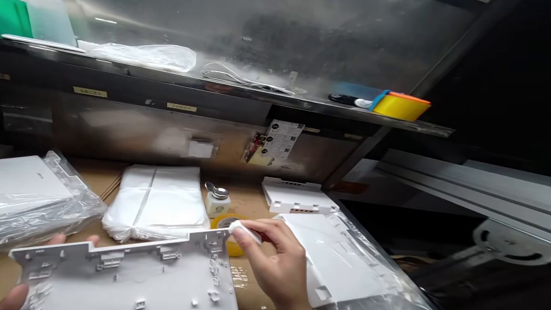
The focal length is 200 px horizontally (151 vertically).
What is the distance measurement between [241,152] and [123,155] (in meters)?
0.387

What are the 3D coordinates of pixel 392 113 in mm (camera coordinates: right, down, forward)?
(241, -115, 514)

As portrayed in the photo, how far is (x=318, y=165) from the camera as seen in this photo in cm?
77.7

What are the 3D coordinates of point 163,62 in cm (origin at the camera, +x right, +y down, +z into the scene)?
(-20.2, -22.3, 33.8)

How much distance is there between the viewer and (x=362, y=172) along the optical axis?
98.5 cm

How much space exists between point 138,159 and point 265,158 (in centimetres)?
41.7

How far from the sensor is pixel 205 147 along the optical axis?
56.6cm

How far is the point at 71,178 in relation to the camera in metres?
0.323

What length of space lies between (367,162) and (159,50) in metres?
0.913

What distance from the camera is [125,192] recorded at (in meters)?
0.396

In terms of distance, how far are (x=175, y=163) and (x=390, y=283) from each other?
0.644 metres

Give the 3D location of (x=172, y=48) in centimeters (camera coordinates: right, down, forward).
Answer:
(-18.8, -25.8, 34.7)

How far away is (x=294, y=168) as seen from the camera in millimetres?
737

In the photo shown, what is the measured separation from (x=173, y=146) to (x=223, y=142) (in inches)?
6.65

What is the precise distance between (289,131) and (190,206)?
15.34 inches

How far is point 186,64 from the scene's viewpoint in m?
0.357

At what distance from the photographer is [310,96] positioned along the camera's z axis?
57.3 cm

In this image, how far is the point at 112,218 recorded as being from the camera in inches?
12.50
